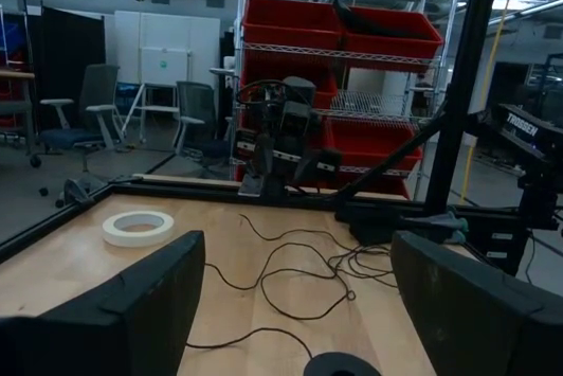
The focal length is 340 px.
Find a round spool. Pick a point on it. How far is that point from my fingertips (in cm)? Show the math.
Where the fingertips would meet: at (304, 248), depth: about 11.0 cm
Round spool: at (125, 238), depth: about 52.3 cm
Forward = object depth - fingertip depth = 52.3 - 11.0 = 41.3 cm
Right of the fingertips: about -23.5 cm
Down from the fingertips: about 5.7 cm
Straight-line distance = sqrt(forward^2 + right^2 + down^2) = sqrt(41.3^2 + (-23.5)^2 + 5.7^2) = 47.9 cm
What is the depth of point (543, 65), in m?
4.22
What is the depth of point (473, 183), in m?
3.43
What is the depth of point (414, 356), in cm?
34.6
